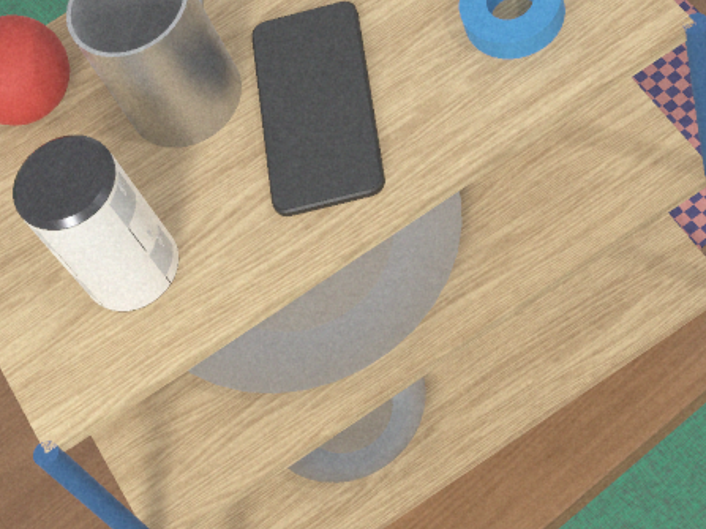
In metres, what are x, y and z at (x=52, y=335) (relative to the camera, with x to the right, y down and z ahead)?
(-0.197, 0.047, 1.131)

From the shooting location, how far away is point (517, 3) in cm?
116.0

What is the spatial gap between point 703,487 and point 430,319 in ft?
3.038

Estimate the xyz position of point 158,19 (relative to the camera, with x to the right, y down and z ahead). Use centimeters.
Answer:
(-13.3, -16.8, 117.7)

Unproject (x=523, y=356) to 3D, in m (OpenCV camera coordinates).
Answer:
(0.147, 0.079, 1.473)

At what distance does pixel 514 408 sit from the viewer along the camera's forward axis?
1454 millimetres

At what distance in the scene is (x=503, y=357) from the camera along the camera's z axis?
1.478 m

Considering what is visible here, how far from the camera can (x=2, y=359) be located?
1133 millimetres

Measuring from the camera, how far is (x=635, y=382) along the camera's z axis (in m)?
1.449

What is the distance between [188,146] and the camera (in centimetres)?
117.4

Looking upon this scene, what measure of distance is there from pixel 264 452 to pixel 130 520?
0.123 meters

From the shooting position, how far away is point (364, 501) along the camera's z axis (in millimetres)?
1450

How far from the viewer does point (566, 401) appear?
1450mm

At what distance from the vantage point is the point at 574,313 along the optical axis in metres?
1.480

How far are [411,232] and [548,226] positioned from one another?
10.6 centimetres
